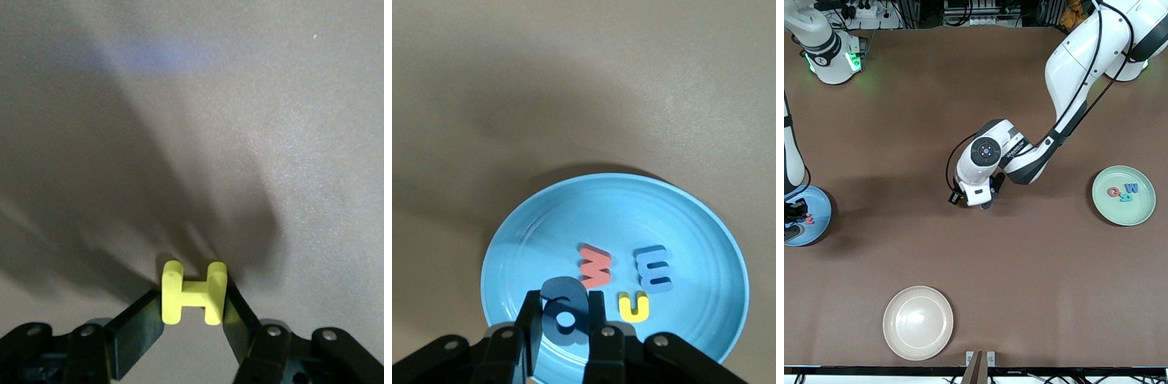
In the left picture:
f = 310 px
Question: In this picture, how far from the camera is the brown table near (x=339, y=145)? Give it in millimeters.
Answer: Roughly 118 millimeters from the viewpoint.

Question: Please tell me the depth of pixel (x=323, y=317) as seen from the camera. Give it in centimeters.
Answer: Estimated at 15.3 centimeters.

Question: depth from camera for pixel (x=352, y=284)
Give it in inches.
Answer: 5.7 inches or so.

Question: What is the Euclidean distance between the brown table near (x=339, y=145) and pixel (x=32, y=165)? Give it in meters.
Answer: Approximately 0.121 meters.

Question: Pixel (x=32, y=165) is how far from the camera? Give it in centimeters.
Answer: 12.6 centimeters from the camera.

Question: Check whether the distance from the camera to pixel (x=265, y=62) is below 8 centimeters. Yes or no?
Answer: no

